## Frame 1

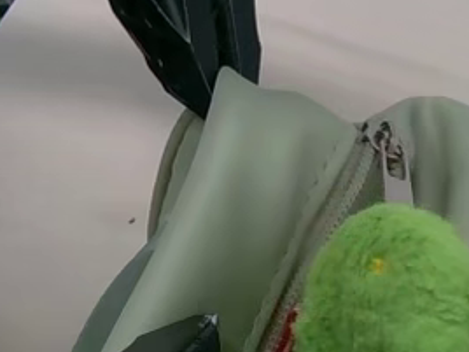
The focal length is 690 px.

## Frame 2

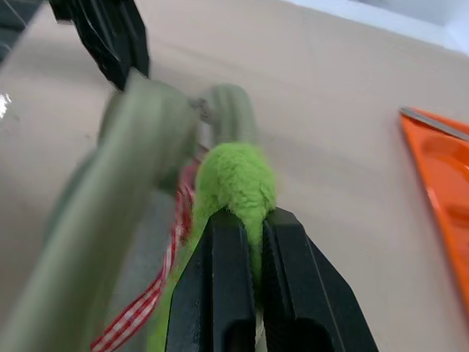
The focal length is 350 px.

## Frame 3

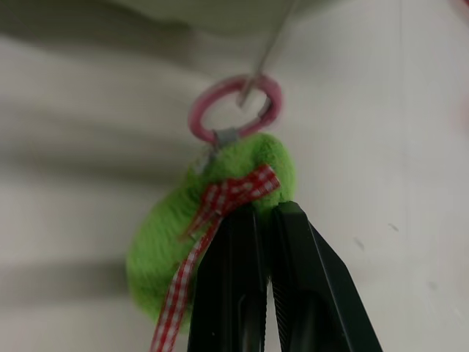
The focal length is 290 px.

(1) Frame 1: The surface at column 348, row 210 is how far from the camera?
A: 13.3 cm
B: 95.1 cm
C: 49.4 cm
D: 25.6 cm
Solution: A
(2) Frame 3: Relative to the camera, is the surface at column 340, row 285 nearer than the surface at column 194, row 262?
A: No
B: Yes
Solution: B
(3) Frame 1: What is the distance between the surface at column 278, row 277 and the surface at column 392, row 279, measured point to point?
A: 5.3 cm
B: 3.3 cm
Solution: B
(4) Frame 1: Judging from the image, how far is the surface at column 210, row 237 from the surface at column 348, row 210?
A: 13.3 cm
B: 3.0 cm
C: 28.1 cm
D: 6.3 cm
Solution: B
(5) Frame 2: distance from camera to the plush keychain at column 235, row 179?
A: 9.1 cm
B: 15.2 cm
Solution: A
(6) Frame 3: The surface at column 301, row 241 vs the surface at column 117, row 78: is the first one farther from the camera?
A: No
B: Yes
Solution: A
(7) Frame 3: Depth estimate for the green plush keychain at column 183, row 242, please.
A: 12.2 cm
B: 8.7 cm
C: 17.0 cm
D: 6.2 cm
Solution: B
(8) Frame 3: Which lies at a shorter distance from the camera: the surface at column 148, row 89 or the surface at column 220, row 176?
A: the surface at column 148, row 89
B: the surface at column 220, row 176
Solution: B
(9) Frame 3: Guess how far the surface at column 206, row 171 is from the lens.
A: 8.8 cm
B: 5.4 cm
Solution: A
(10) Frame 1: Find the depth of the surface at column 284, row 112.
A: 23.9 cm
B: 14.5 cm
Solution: B
